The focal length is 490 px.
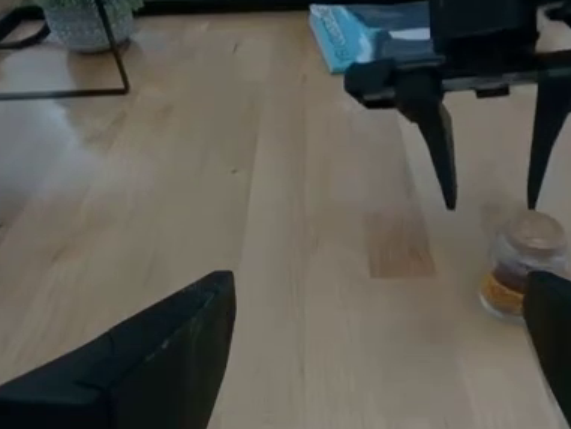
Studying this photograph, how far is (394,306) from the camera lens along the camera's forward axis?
0.939 feet

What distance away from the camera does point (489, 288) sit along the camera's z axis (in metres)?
0.27

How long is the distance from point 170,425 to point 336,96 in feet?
1.41

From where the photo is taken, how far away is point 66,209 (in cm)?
38.1

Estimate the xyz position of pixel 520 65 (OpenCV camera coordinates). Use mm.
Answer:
(138, -87, 270)

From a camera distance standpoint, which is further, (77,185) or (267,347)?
(77,185)

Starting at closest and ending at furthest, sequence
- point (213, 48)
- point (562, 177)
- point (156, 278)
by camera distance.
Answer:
1. point (156, 278)
2. point (562, 177)
3. point (213, 48)

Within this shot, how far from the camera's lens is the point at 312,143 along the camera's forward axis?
1.373ft

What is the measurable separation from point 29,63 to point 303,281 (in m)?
0.46

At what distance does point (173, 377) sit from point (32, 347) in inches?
9.84

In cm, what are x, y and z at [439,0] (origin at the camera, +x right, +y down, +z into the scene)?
(8.2, -11.4, 24.9)

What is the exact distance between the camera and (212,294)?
0.314 ft

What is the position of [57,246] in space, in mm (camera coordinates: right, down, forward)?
(-155, 22, 351)

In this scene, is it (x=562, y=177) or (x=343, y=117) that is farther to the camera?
(x=343, y=117)

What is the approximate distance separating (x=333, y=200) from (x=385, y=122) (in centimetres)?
11.6

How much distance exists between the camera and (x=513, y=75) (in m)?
0.27

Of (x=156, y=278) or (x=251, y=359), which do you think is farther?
(x=156, y=278)

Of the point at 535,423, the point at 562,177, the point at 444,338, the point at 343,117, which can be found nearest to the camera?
the point at 535,423

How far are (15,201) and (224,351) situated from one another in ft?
1.15

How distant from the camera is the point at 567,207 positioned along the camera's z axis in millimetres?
334

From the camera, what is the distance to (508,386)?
9.51 inches

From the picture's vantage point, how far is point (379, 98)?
319 mm

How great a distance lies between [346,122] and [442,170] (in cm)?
15.6
